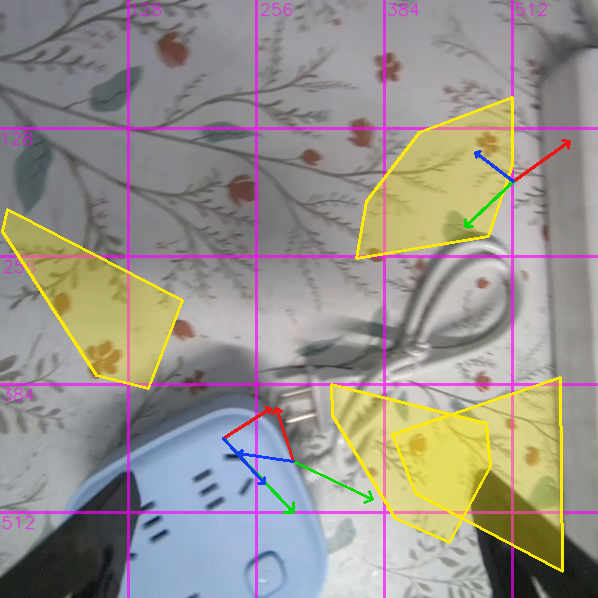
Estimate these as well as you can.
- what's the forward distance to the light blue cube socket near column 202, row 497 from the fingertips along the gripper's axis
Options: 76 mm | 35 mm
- 35 mm
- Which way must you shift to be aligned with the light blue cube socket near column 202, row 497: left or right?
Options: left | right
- left
